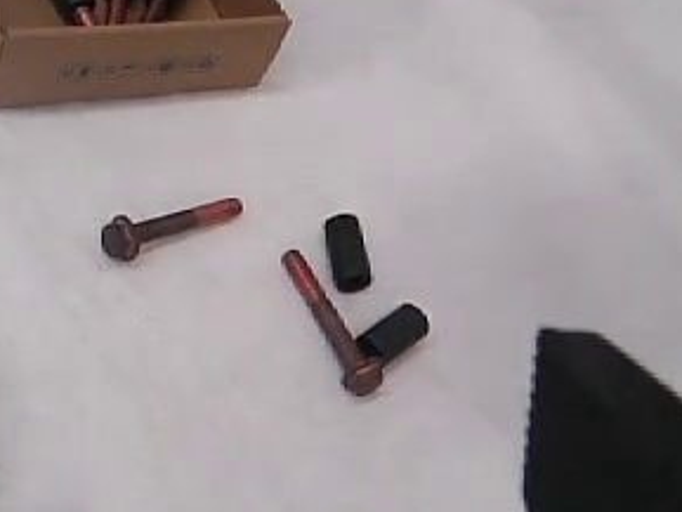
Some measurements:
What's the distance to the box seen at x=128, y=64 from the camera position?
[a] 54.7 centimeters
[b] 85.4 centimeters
[a] 54.7 centimeters
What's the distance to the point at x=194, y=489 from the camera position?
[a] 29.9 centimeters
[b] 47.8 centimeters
[b] 47.8 centimeters
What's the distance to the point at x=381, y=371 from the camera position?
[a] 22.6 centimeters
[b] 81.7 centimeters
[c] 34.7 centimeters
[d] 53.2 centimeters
[d] 53.2 centimeters
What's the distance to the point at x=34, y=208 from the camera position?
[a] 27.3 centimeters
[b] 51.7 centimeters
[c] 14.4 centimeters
[b] 51.7 centimeters
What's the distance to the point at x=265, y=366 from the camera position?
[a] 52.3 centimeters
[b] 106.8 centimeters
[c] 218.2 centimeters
[a] 52.3 centimeters
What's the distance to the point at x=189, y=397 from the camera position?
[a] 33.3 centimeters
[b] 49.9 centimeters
[b] 49.9 centimeters
